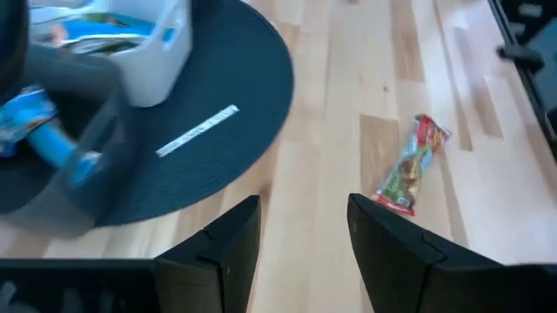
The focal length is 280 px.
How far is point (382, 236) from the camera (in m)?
0.08
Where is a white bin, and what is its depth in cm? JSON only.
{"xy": [150, 63], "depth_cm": 26.1}
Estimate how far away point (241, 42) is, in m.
0.38
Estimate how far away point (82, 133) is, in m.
0.28
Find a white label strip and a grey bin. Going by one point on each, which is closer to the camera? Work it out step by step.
White label strip: at (231, 109), depth ≈ 31.8 cm
Grey bin: at (63, 209), depth ≈ 19.5 cm
Depths: 19.5 < 31.8
Answer: grey bin
